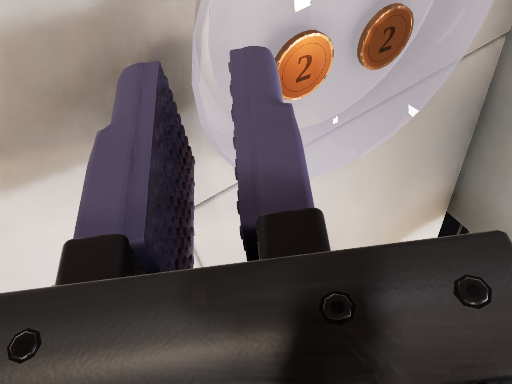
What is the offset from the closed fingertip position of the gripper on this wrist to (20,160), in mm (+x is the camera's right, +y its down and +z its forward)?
(-52, 13, 1)

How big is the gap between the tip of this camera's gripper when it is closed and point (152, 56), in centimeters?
2.2

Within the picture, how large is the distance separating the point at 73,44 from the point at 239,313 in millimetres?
86

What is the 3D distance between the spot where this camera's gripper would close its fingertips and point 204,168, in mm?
45

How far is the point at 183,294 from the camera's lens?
0.067 meters

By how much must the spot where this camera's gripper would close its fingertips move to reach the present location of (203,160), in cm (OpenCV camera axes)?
(-0.6, 1.1, 4.0)

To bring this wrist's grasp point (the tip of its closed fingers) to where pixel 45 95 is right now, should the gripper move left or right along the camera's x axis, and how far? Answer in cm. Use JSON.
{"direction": "left", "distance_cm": 4.1}

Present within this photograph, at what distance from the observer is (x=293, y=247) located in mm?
76

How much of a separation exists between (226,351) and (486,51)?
21.9cm

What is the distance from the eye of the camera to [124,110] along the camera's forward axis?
0.339 feet

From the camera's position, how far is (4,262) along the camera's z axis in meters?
0.150

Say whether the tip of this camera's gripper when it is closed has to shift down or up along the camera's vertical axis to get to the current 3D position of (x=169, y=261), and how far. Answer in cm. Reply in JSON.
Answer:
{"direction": "down", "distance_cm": 3.6}

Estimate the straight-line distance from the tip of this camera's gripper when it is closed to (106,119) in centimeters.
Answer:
3.1

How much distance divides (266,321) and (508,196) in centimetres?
26.4

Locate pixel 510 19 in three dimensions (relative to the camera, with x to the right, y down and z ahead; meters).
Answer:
(0.118, -0.080, 0.219)

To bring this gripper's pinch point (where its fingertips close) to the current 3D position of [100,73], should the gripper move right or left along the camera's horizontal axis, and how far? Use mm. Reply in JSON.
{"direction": "left", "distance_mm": 29}

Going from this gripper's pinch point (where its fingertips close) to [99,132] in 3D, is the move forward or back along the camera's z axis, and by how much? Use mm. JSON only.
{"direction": "back", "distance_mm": 28}

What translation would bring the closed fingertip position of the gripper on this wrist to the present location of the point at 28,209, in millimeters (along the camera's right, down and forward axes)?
(-55, 27, 13)

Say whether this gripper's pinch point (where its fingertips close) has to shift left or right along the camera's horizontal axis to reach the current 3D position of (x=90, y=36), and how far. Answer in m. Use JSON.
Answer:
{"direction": "left", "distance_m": 0.029}

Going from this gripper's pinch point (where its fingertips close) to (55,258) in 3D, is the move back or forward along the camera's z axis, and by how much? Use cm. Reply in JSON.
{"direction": "forward", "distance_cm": 3.2}
